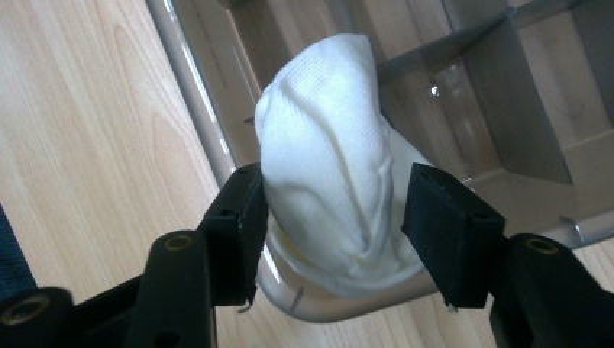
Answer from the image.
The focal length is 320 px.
Please tell me the depth of the white knitted cloth located at column 326, row 116 as seen from the camera.
A. 0.138 m B. 0.086 m C. 0.054 m
B
Let me know the depth of the spot at pixel column 126, row 197.
A. 0.113 m B. 0.200 m C. 0.356 m
B
Need depth of the spot at pixel column 484, row 96 from the camera.
A. 1.403 m B. 0.690 m C. 0.340 m D. 0.167 m
D
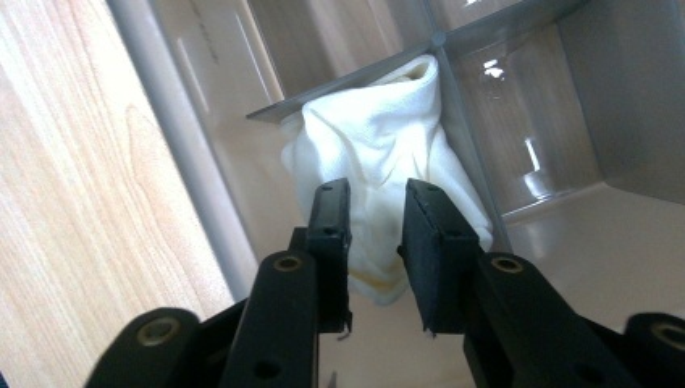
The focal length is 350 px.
Please tell me the depth of the spot at pixel column 582, row 113 as seen from the camera.
A. 0.050 m B. 0.070 m C. 0.142 m D. 0.100 m
C
Let me know the depth of the crumpled white cloth located at column 380, row 152.
A. 0.098 m B. 0.182 m C. 0.339 m D. 0.631 m
A
Need depth of the spot at pixel column 83, row 296 from the camera.
A. 0.171 m B. 0.109 m
A
